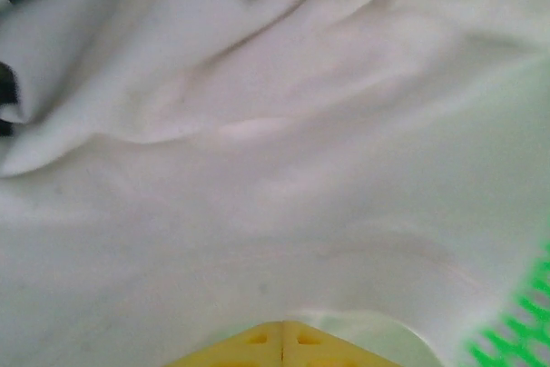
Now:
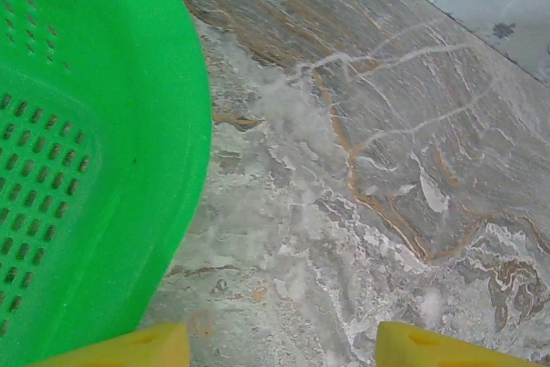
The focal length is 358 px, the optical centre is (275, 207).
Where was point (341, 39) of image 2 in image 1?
out of view
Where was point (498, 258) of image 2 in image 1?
out of view
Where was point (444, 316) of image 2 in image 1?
out of view
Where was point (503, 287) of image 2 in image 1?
out of view
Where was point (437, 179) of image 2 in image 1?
out of view
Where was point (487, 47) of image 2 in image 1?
out of view
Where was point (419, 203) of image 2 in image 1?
out of view
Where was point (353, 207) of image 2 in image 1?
out of view
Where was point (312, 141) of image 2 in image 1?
out of view
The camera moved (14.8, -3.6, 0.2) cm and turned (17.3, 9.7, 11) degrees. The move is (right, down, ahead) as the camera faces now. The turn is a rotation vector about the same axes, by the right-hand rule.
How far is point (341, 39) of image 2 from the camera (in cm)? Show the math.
Match in image 1: out of view, so can't triangulate
Depth by eye ≈ 19.8 cm
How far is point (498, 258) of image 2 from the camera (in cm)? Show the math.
Match in image 1: out of view, so can't triangulate
Depth by eye ≈ 23.3 cm
